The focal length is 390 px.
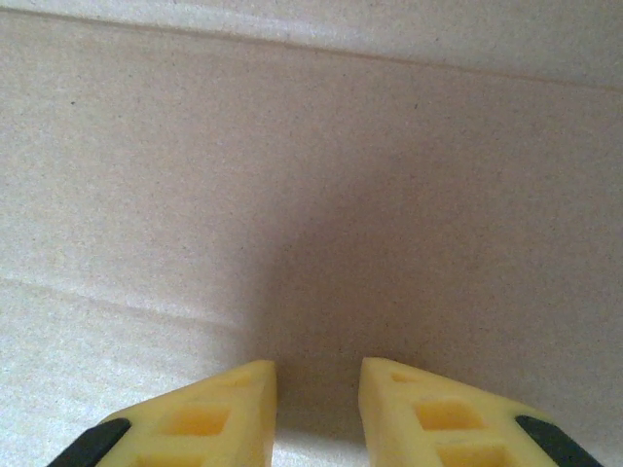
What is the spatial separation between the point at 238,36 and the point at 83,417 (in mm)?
110

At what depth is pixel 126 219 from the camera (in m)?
0.10

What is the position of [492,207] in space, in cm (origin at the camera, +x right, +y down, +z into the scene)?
(4.2, -0.7, 8.9)

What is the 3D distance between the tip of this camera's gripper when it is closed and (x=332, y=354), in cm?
0.7

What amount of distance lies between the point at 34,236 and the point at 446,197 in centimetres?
10.8

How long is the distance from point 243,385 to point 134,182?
0.06 m

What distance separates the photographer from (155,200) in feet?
0.32

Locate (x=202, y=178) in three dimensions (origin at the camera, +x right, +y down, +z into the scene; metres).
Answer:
(-0.027, -0.015, 0.097)

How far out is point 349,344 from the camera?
0.10 meters

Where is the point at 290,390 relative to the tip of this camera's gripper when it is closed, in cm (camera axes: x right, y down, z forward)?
(-0.7, 0.5, 0.5)

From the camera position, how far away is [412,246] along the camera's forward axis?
0.09 m

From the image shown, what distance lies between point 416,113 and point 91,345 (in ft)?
0.34

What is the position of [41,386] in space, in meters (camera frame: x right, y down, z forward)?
(-0.075, 0.042, 0.106)

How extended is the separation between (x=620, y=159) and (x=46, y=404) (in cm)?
15.9

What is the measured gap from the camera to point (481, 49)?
0.286 feet

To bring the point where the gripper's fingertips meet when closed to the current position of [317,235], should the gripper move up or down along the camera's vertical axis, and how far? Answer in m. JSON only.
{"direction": "up", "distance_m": 0.035}

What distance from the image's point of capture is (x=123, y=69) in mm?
98

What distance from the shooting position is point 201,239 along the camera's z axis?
9.8 cm

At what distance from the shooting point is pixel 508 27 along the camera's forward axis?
0.283 feet

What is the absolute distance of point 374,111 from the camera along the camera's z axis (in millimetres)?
91

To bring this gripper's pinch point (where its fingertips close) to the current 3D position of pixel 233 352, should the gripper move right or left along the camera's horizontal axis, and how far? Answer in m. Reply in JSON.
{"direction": "left", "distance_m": 0.022}

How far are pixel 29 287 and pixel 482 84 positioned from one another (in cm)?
12.8
